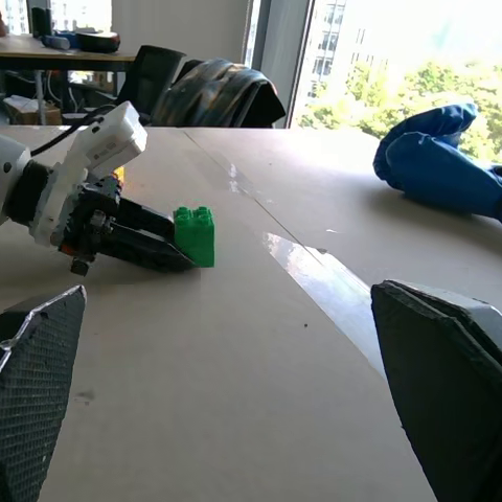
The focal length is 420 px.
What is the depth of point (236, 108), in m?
0.976
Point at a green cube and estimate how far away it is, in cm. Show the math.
Location: (195, 235)
Endpoints: (194, 208), (194, 264)
Size in pixels = 264 - 208 = 56 px
Physical size ~ 4.7 cm
Depth = focal length * physical size / size in pixels = 420 * 4.7 / 56 = 35.2 cm
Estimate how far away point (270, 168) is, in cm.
61.7
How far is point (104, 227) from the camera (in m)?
0.304
